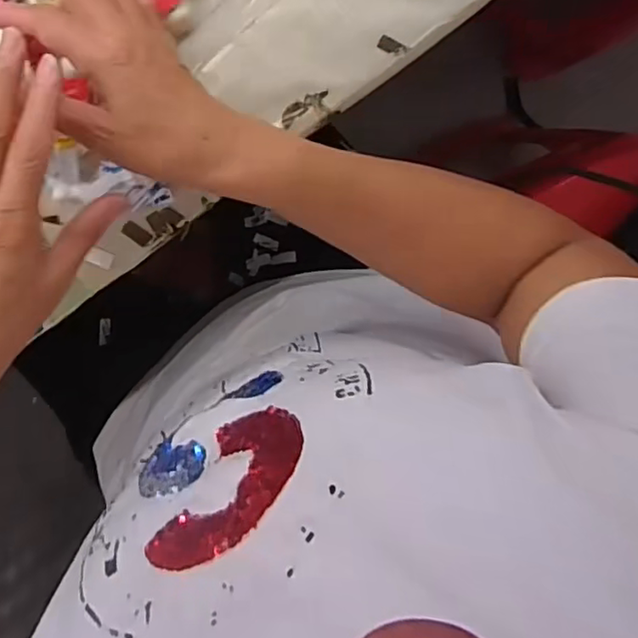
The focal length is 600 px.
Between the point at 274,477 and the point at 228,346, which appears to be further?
the point at 228,346

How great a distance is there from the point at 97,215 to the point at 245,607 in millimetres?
195

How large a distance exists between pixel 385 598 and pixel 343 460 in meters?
0.058

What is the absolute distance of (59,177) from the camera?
0.357m

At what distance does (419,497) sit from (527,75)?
1.039m

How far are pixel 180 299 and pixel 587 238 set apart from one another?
36.7cm

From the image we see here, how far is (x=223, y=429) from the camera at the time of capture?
0.329 meters

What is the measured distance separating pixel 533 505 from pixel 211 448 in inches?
6.27

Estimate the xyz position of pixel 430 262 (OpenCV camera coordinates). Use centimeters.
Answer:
(6.0, -3.6, 36.0)

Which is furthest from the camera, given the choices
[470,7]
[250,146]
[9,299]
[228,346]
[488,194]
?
[228,346]

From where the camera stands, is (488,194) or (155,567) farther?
(488,194)

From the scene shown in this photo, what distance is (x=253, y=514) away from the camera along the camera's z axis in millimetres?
286

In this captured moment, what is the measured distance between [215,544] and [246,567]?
2.3 centimetres

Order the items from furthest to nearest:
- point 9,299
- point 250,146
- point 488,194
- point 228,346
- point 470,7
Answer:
1. point 228,346
2. point 470,7
3. point 488,194
4. point 250,146
5. point 9,299

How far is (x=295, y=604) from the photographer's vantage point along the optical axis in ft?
0.815

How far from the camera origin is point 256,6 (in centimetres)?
36.1

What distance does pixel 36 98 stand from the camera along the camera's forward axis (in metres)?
0.254

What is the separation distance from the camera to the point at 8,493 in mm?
1084

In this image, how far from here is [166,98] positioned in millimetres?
292

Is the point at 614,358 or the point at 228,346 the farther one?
the point at 228,346

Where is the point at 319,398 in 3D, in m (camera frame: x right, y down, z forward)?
(-0.003, 0.036, 0.315)

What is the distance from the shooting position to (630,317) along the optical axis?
0.951 ft

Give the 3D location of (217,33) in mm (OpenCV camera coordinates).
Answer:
(-66, -188, 362)
